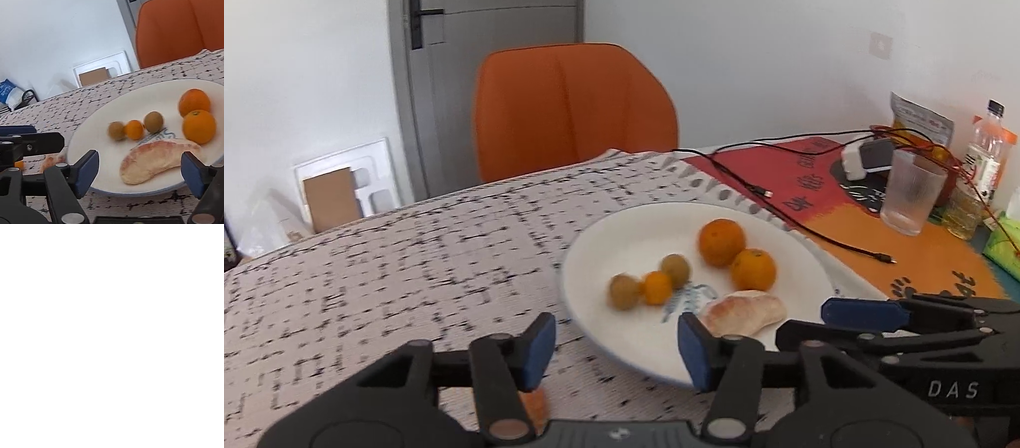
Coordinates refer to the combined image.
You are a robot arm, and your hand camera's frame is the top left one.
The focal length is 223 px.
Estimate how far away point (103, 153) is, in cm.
26.8
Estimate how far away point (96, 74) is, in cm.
177.1
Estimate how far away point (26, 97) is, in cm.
184.6
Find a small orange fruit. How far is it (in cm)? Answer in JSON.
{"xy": [134, 129], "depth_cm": 26.9}
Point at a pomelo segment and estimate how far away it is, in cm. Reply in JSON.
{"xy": [156, 161], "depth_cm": 21.3}
